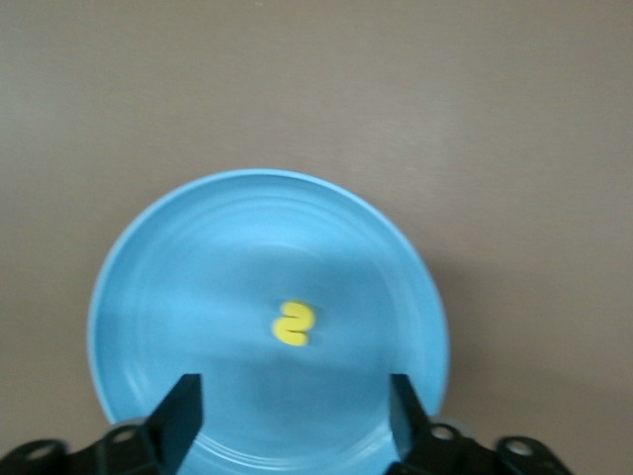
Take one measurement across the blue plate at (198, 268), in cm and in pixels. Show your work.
Actual span ≈ 19.3 cm
Opposite edges: (88, 322), (445, 322)
Span in pixels = 445 − 88 = 357 px
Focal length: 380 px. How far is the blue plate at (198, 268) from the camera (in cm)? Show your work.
Depth = focal length × actual span / span in pixels = 380 × 19.3 / 357 = 20.5 cm
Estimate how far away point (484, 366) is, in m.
0.221
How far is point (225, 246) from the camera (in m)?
0.218
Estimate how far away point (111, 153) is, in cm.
22.8
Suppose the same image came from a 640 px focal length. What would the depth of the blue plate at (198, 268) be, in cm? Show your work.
Depth = focal length × actual span / span in pixels = 640 × 19.3 / 357 = 34.6 cm
